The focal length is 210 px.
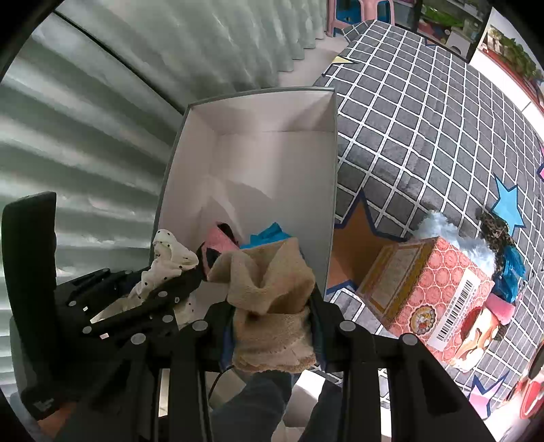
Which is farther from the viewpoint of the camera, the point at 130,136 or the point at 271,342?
the point at 130,136

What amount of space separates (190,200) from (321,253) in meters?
0.201

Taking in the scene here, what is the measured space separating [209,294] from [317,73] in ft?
3.969

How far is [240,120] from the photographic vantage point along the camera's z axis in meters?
0.288

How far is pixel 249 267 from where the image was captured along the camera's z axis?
10.6cm

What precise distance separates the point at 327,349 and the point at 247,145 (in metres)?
0.315

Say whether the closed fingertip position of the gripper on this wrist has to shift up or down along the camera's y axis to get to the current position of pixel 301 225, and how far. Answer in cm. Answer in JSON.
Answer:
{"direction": "up", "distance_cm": 4.5}

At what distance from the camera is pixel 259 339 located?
0.280 ft

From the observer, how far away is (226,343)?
74 millimetres

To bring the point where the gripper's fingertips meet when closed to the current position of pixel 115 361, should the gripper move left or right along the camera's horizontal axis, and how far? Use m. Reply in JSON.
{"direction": "left", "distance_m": 0.059}

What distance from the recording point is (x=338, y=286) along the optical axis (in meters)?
0.272

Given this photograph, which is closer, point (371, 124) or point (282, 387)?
point (371, 124)

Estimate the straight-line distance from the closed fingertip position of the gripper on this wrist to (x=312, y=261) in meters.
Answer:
0.149

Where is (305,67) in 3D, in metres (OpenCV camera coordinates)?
(0.179, -0.948, 0.940)

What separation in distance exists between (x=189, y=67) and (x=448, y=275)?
85.0 cm

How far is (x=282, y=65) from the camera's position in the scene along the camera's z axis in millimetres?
915

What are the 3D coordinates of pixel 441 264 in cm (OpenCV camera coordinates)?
(11.9, 2.3, 11.5)

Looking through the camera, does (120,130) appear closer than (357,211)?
No

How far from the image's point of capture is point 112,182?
22.37 inches

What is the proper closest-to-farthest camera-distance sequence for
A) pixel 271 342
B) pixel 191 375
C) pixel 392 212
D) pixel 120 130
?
pixel 191 375
pixel 271 342
pixel 392 212
pixel 120 130

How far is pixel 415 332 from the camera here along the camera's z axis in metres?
0.113

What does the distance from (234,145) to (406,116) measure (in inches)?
11.90

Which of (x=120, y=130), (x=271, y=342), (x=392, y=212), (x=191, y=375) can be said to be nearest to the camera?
(x=191, y=375)

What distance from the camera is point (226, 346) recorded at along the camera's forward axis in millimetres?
72

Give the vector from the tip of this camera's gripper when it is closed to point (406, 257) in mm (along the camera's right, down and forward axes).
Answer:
(117, -13, 32)

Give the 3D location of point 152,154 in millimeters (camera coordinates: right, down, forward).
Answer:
(-465, -297, 671)

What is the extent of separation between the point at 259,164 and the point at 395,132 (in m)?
0.230
